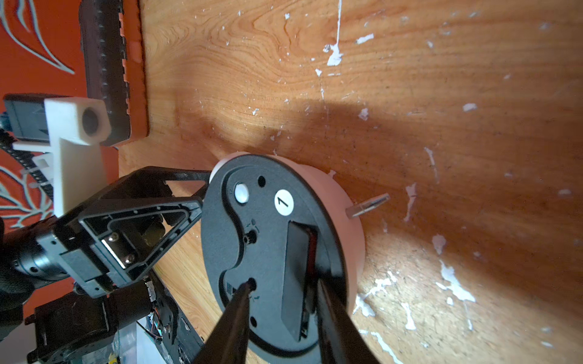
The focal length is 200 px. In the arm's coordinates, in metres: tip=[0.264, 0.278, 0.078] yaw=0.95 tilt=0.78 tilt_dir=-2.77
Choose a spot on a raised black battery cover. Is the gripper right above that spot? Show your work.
Raised black battery cover: at (297, 271)
Where the gripper would land: (298, 284)
Offset right in the picture ≈ -0.001 m
Offset up in the picture ≈ 0.005 m
Picture right, in the arm's axes = (cos(yaw), sin(yaw)) = (cos(0.95), sin(0.95)) = (0.582, 0.813)
Picture up, in the arm's axes = (-sin(yaw), cos(yaw)) = (-0.813, 0.582)
Move = offset right × picture right + offset up × picture up = -0.001 × (0.582, 0.813) + 0.005 × (-0.813, 0.582) = (-0.005, 0.002) m
Goal = tip + move = (0.264, 0.278) + (-0.005, 0.002) = (0.259, 0.280) m
Length of the move = √((-0.005)² + 0.002²) = 0.005 m
Lined up (within 0.02 m)? 0.005 < 0.02, so yes
